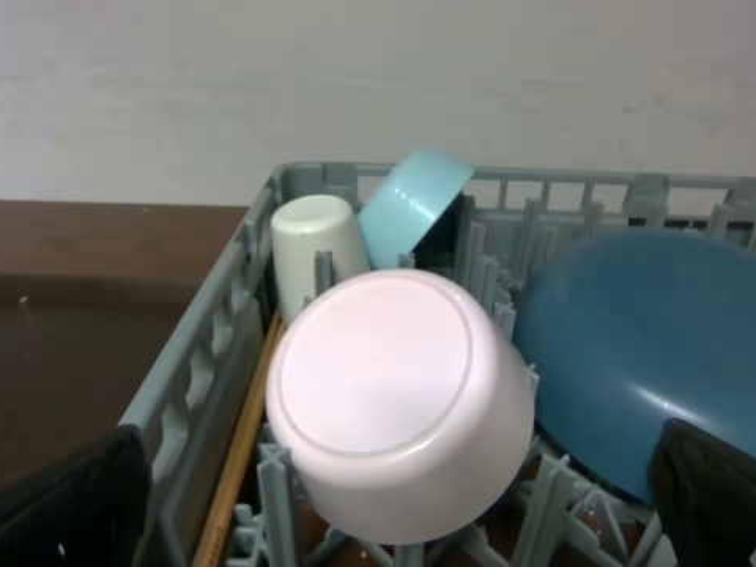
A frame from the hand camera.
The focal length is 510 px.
I need to know which of the small light-blue bowl at (424, 181) and the white bowl at (400, 399) is closer to the gripper fingertips.
A) the small light-blue bowl
B) the white bowl
B
How far must I translate sideways so my jaws align with the dark brown serving tray at (25, 352)?
A) right: 11 inches
B) left: 11 inches
B
remaining TCP advance to the dark brown serving tray at (25, 352)?
A) 10 inches
B) 7 inches
C) 5 inches
D) 14 inches
A
How much farther forward along the gripper's axis is the large deep-blue bowl at (673, 329) than the fingertips?
A) 11 inches
B) 6 inches
B
